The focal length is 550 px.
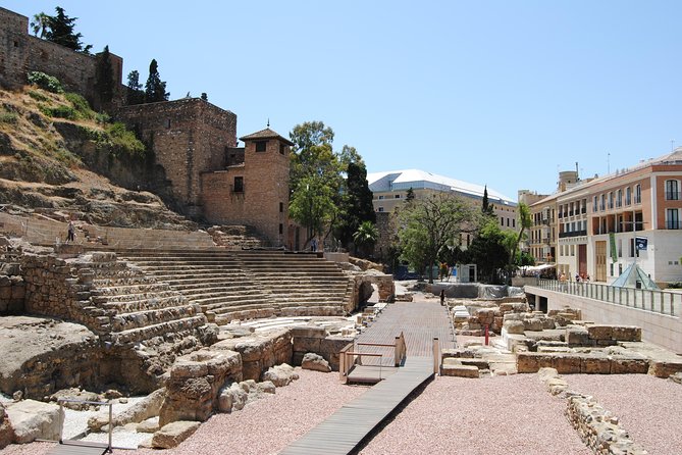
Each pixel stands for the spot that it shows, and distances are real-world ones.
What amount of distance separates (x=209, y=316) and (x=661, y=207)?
26.6m

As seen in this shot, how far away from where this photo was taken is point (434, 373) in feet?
40.9

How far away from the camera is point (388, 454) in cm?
743

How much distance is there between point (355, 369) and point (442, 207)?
28.1m

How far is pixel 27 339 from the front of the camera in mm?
11922

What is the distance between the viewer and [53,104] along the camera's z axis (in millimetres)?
34312

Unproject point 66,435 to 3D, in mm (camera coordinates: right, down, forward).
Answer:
(-4573, 3459, 9148)

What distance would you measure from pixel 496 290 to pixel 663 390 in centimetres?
2487

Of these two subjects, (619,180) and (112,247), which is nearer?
(112,247)

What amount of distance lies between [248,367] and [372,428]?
15.5 ft

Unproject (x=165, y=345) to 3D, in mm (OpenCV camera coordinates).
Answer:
(-4479, 3008, 14016)

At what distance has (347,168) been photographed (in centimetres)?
4622

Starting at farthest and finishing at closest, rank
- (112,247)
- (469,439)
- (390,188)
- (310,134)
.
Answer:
(390,188) → (310,134) → (112,247) → (469,439)

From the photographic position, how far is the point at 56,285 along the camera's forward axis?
14.6m

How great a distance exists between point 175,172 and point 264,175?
255 inches

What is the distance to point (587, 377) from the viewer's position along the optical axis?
37.3 feet

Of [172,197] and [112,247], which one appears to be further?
[172,197]

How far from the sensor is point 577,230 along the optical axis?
4241 centimetres

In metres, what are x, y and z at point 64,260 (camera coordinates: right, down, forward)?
(-7.45, 0.89, 14.80)

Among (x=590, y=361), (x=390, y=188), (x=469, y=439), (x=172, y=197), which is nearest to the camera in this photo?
(x=469, y=439)

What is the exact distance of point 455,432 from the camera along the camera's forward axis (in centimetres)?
829

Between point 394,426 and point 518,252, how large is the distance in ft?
149

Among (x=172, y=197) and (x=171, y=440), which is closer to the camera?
(x=171, y=440)
